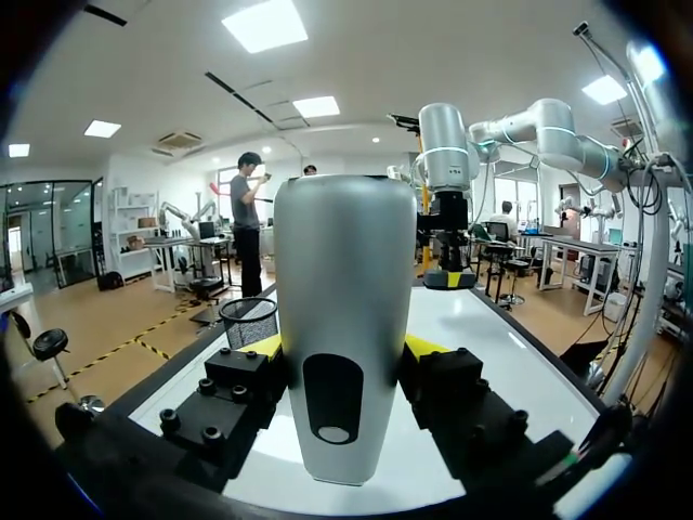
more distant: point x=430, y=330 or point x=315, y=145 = Point x=315, y=145.
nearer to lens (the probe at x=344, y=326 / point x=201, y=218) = The probe at x=344, y=326.
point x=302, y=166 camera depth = 5.2 m.
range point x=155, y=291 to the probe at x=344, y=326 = 4.0 m.
